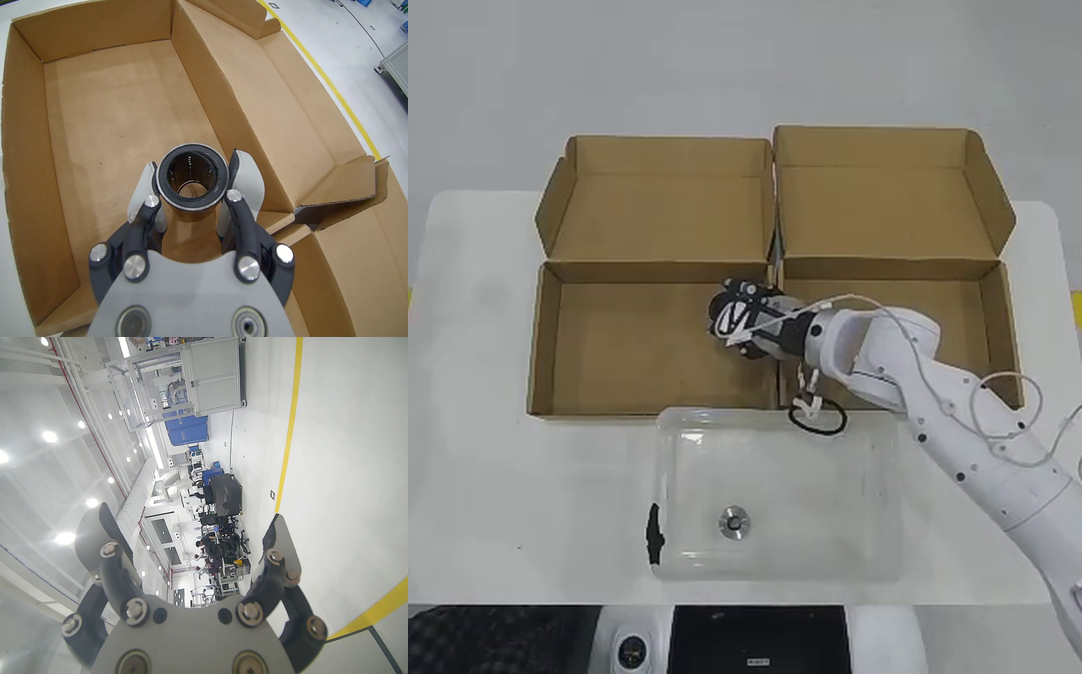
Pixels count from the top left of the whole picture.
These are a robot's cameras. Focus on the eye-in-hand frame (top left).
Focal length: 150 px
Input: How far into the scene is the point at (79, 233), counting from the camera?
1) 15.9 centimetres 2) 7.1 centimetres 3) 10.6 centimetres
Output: 1)
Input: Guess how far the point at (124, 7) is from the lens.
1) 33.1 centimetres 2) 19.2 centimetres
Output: 2)
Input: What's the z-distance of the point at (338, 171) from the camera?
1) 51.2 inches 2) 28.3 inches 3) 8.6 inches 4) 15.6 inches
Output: 3)
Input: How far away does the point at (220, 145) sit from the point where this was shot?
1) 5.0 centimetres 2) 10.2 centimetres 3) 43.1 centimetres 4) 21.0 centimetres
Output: 4)
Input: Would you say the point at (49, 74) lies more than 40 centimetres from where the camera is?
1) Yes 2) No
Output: 2)
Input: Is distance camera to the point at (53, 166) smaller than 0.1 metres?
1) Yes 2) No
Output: 2)
